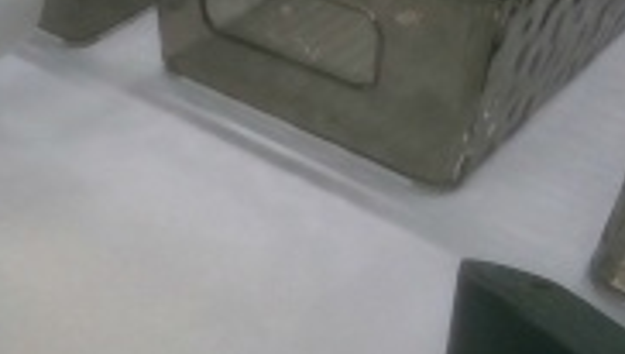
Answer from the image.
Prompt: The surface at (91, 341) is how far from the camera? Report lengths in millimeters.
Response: 228 mm.

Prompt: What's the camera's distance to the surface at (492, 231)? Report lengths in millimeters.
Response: 276 mm.

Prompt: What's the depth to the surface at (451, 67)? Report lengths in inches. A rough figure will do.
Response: 10 in.

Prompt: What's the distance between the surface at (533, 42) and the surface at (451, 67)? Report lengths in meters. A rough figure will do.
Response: 0.04 m.

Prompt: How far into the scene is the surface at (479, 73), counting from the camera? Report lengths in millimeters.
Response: 259 mm.

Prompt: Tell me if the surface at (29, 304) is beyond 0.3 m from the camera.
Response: No.

